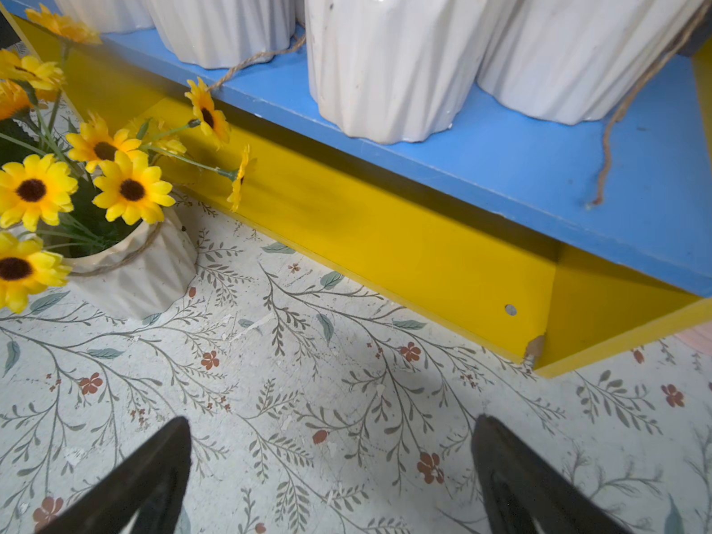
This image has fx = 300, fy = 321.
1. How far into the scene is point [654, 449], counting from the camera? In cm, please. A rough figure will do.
24
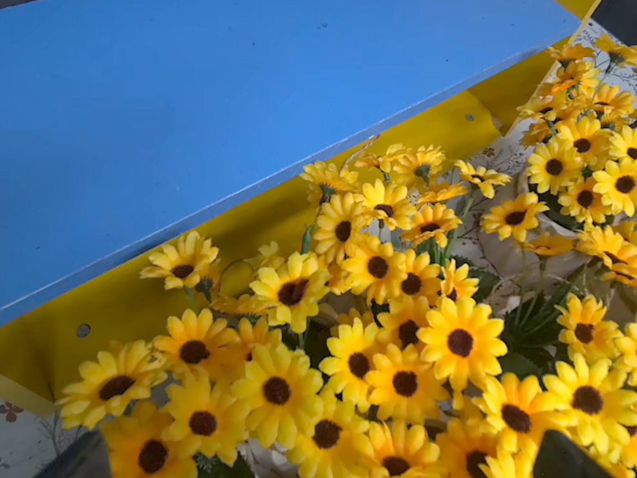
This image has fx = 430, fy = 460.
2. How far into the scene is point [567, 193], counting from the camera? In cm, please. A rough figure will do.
31
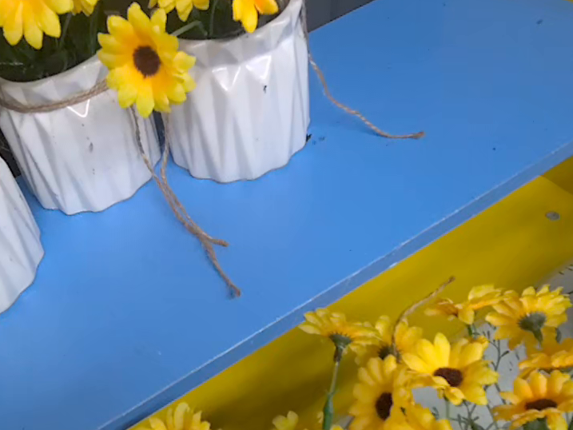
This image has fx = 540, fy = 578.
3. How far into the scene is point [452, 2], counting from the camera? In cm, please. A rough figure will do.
47
